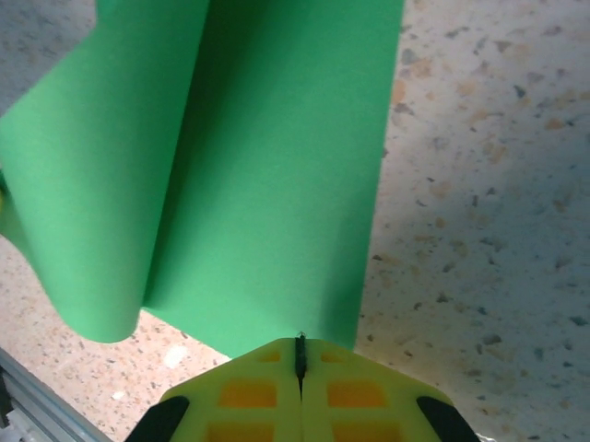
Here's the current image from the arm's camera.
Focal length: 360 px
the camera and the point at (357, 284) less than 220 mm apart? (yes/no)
yes
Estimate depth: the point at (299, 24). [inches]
3.1 in
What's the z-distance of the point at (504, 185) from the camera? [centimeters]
6.6 cm
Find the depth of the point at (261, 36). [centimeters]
8.4 cm
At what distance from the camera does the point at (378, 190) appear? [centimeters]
8.0 cm
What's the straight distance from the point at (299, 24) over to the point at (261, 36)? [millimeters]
10 mm
